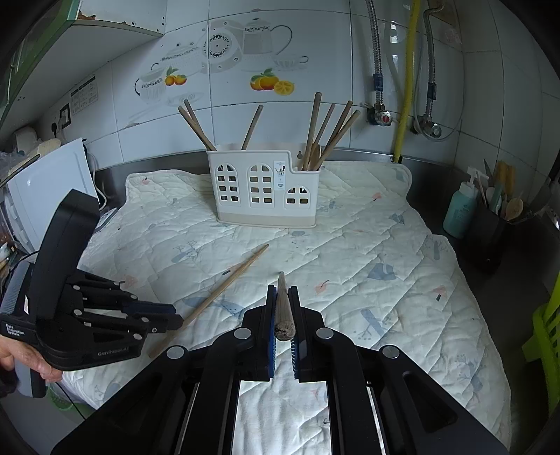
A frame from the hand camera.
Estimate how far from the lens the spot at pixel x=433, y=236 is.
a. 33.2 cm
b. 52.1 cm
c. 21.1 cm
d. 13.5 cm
a
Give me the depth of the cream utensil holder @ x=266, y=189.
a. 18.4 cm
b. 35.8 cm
b
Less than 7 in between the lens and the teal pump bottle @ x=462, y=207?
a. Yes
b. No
b
